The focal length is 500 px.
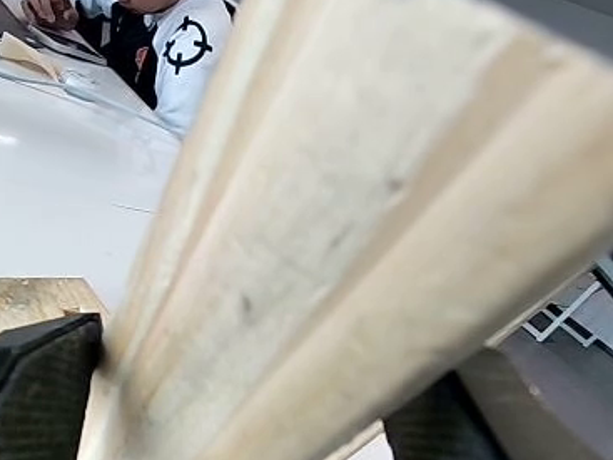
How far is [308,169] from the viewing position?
0.213ft

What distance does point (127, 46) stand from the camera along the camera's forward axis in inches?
43.40

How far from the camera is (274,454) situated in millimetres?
66

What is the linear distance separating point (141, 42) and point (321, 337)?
114.9 centimetres

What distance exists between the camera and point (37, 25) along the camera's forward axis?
0.998m

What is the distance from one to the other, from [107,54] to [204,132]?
1.210 metres

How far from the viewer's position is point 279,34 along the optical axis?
71 mm

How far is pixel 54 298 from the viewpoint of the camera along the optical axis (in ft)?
0.914

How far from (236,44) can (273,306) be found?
4.0cm

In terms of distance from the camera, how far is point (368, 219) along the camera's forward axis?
6.0 cm

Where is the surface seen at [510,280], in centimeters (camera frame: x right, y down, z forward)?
(2.0, 0.5, 5.5)

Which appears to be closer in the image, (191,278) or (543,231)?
(543,231)

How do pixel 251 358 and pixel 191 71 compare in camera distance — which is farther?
pixel 191 71

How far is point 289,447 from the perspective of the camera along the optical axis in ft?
0.215

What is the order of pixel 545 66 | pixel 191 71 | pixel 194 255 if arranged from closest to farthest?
pixel 545 66 → pixel 194 255 → pixel 191 71

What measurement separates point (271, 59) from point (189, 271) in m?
0.033

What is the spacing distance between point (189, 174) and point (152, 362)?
0.105ft

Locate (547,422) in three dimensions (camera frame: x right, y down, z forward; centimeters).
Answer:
(2.9, 2.3, 6.4)

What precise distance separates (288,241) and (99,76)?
1.028 m

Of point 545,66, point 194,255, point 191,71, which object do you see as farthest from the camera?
point 191,71

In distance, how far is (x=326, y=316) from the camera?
0.207 feet

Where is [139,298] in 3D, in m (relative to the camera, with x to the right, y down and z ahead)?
(-0.030, 0.012, 0.086)

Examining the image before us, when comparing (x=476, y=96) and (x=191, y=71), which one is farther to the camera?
(x=191, y=71)
